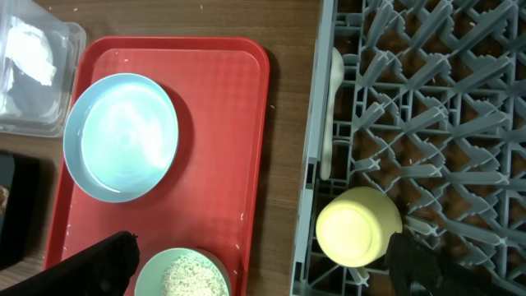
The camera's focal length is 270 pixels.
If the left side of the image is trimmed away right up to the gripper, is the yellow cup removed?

no

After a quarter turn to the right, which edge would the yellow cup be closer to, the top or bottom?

bottom

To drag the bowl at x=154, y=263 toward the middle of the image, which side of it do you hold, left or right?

right

